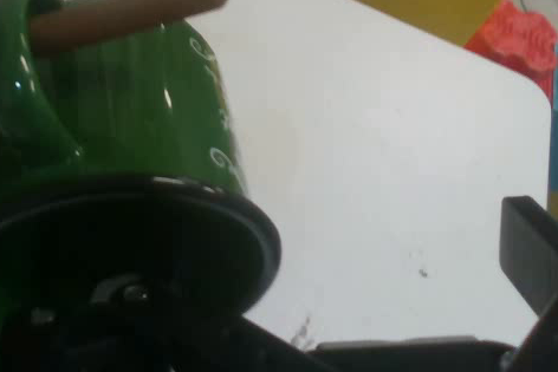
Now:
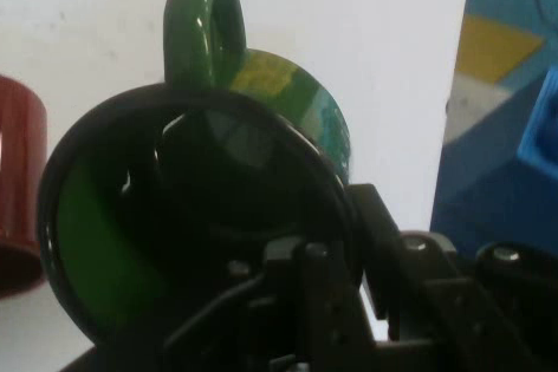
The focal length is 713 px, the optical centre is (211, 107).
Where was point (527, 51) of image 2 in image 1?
out of view
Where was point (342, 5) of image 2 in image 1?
[430, 155]
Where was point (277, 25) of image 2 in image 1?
[367, 171]
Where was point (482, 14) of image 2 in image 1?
hidden
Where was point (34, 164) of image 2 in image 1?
hidden
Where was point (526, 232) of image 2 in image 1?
out of view
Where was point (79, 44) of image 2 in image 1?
hidden
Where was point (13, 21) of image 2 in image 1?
hidden
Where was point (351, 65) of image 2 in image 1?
[445, 219]
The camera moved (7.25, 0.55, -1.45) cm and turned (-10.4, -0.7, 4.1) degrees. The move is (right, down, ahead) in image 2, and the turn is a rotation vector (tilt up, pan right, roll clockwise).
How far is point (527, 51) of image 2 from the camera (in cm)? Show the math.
Same point in image 1: out of view, so can't triangulate
Depth ≈ 118.5 cm
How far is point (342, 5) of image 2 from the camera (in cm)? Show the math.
Same point in image 1: (430, 155)
Lens distortion: small
With the camera's turn undone = (430, 155) rotated by (10.4, 0.7, -4.1) degrees = (439, 9)
Parallax in x = 439 − 342 = 97 px
Pixels from centre = 439 − 211 = 228 px
Depth = (focal length × move right − pixels from centre × move ahead) / parallax = (713 × 7.25 − 228 × (-1.45)) / 97 = (5169.25 − (-330.6)) / 97 = 5499.85 / 97 = 56.7 cm
